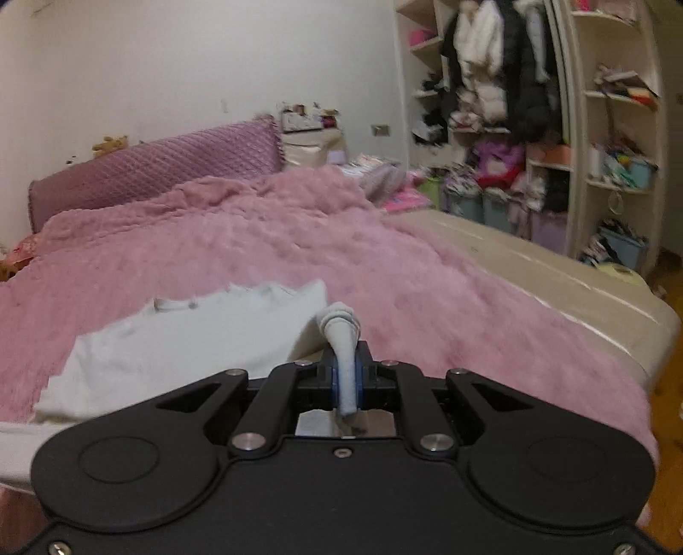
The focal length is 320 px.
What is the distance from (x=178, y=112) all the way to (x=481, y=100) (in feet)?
6.836

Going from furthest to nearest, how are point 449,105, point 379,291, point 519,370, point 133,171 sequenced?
1. point 449,105
2. point 133,171
3. point 379,291
4. point 519,370

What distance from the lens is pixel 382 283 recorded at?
1.691ft

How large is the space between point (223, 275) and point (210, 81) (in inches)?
79.11

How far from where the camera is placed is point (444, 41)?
1699mm

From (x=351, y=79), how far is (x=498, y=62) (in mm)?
1231

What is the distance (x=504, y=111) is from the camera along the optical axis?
5.070 feet

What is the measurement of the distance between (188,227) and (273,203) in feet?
1.191

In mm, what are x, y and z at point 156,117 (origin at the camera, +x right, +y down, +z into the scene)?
(-1340, -1182, 1815)

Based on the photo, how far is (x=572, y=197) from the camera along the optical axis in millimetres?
1283

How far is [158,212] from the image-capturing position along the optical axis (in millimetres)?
1468

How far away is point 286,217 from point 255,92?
5.138 ft

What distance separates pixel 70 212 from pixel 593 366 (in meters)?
2.253

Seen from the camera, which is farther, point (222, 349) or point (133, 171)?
point (133, 171)

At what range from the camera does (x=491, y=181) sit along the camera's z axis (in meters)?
1.805

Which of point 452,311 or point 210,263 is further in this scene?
point 210,263

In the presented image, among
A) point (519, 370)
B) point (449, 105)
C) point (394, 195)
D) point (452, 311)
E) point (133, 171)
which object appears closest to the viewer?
point (519, 370)

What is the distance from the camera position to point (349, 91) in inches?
87.69

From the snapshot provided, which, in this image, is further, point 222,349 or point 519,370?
point 222,349

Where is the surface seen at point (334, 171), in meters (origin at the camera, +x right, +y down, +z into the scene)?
(-0.025, -0.444, 1.260)

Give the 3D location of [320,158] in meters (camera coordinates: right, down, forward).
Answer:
(-0.136, -0.822, 2.060)

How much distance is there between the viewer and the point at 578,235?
1.324m

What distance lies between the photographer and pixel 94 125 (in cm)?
162.8
